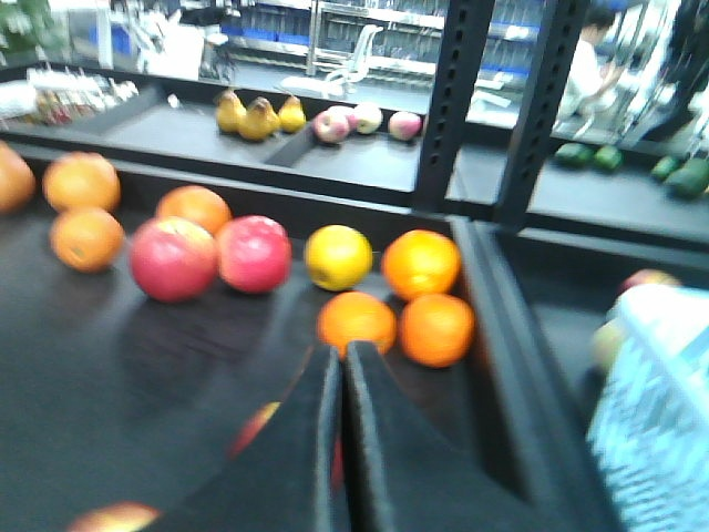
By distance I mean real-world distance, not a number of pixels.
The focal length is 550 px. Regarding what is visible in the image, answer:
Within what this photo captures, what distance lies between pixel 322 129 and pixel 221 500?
1.354 meters

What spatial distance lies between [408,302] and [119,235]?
37.2 cm

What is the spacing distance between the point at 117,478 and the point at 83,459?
3.4cm

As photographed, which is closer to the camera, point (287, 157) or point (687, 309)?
point (687, 309)

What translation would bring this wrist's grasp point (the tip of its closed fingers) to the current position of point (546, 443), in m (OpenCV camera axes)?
(0.154, 0.122, 0.294)

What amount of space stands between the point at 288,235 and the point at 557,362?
426 mm

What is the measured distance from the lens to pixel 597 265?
0.819 m

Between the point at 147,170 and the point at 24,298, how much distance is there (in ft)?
1.001

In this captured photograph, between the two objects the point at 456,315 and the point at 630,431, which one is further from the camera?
the point at 456,315

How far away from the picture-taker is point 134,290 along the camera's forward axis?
25.54 inches

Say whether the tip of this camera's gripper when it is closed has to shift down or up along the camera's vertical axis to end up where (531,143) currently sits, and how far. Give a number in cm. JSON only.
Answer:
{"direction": "up", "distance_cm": 17.2}

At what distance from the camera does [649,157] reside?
1.556 metres

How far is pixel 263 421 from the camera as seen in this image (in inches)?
14.99

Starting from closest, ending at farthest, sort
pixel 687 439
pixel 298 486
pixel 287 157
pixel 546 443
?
pixel 298 486, pixel 687 439, pixel 546 443, pixel 287 157

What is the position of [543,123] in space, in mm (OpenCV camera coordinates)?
(286, -168, 778)

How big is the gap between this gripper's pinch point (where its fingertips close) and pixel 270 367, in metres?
0.449

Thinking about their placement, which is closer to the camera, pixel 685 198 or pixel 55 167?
pixel 55 167

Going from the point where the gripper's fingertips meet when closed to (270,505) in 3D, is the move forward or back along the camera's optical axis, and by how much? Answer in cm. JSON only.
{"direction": "back", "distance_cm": 5.7}

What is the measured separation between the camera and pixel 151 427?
1.503ft

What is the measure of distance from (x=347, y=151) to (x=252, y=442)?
1325 mm

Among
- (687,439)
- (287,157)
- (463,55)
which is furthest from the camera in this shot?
(287,157)

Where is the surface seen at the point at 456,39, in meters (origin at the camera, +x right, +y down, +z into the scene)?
(0.158, -0.278, 0.752)

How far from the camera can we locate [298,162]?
4.079 ft

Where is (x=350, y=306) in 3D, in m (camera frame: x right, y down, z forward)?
(0.009, 0.066, 0.559)

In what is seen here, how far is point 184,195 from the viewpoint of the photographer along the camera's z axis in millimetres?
727

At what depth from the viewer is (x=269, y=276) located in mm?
644

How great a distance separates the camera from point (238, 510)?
6.2 cm
